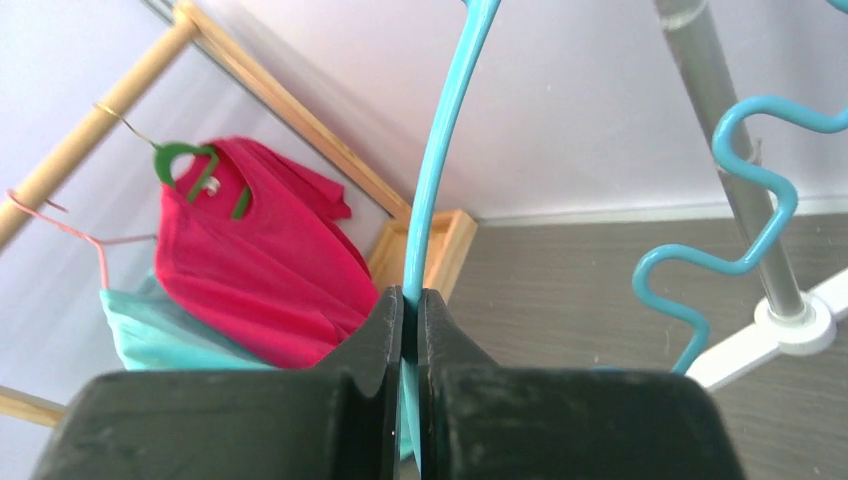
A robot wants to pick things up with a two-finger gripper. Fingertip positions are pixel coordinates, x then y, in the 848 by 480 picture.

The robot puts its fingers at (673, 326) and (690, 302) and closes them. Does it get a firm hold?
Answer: Yes

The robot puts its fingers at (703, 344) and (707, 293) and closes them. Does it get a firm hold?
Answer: No

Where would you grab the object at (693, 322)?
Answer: [[670, 328], [692, 298]]

